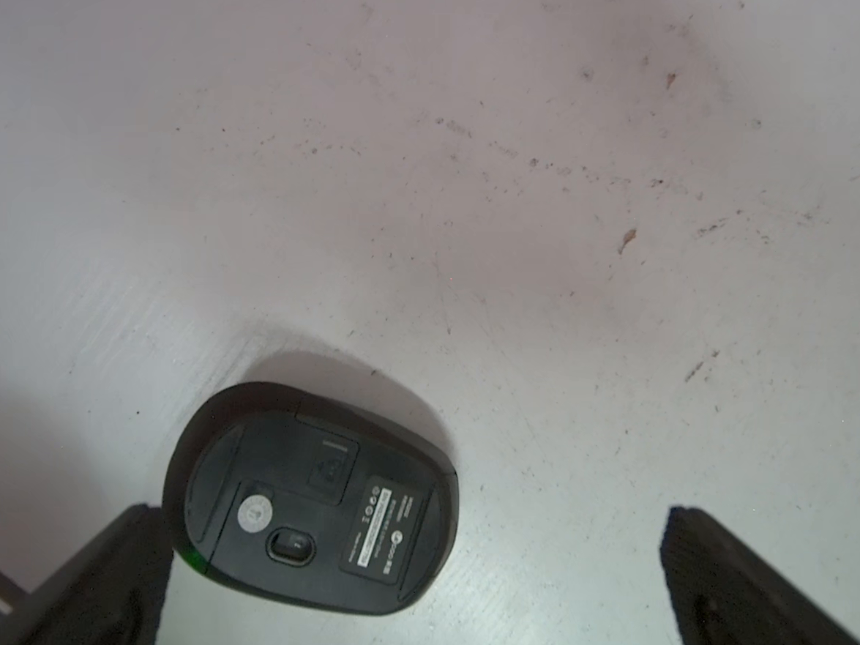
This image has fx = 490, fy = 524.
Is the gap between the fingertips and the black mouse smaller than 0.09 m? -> Yes
